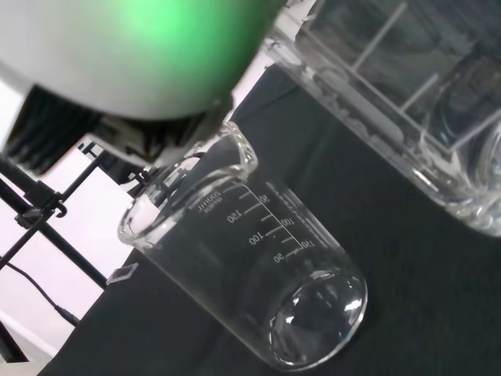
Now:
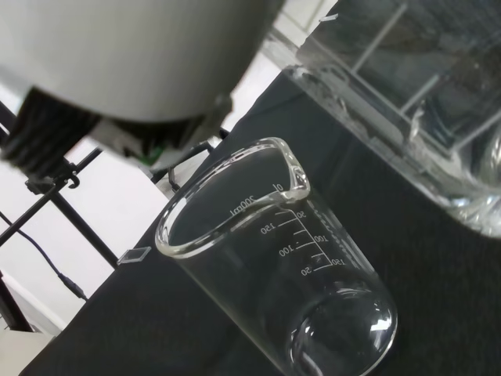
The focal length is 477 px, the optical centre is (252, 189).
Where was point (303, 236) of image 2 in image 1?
[270, 221]
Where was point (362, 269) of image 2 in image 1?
[330, 247]
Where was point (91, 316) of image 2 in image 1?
[83, 337]
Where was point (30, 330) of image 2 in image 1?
[26, 361]
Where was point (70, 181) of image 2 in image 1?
[57, 210]
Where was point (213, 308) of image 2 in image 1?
[197, 311]
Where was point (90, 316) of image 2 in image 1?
[81, 338]
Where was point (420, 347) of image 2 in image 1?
[390, 315]
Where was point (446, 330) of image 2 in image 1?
[413, 295]
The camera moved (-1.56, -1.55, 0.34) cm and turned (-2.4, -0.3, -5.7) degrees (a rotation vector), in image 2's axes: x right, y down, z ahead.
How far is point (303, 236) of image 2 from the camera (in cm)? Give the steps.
In image 1: (270, 221)
Lens distortion: small
Without the rotation = (270, 221) rotated by (2.4, 0.3, 5.7) degrees = (270, 203)
Disparity in x = 270 − 303 = -33 px
Pixels from centre = 270 − 252 = 18 px
Depth = (focal length × move right − pixels from centre × move ahead) / disparity = (477 × (-1.56) − 18 × 0.34) / (-33) = (-744.12 − 6.12) / (-33) = -750.24 / (-33) = 22.7 cm
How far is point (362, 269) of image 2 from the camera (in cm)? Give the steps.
In image 1: (330, 247)
Lens distortion: small
Without the rotation = (330, 247) rotated by (2.4, 0.3, 5.7) degrees = (327, 234)
Disparity in x = 327 − 362 = -35 px
Pixels from centre = 327 − 252 = 75 px
Depth = (focal length × move right − pixels from centre × move ahead) / disparity = (477 × (-1.56) − 75 × 0.34) / (-35) = (-744.12 − 25.5) / (-35) = -769.62 / (-35) = 22.0 cm
